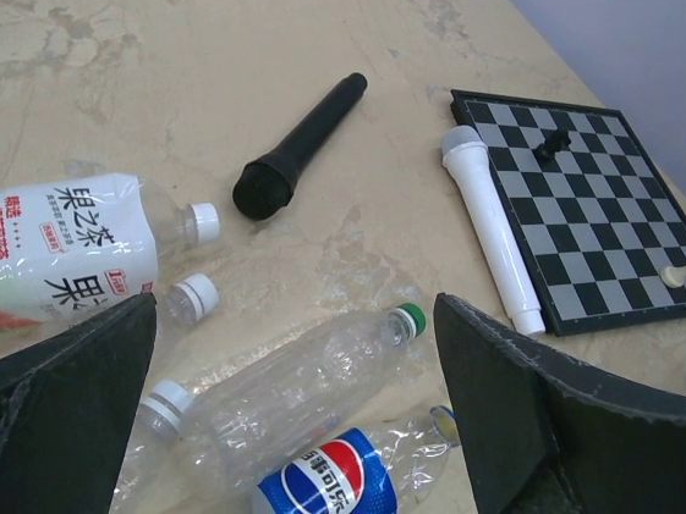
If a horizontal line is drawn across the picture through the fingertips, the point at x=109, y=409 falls below it.
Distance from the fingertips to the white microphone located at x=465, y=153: 40.9 centimeters.
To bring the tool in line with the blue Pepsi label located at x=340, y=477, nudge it right.
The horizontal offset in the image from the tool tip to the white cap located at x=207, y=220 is 7.3 centimeters to the left.
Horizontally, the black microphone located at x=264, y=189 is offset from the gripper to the left.
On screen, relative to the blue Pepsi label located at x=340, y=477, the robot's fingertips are higher.
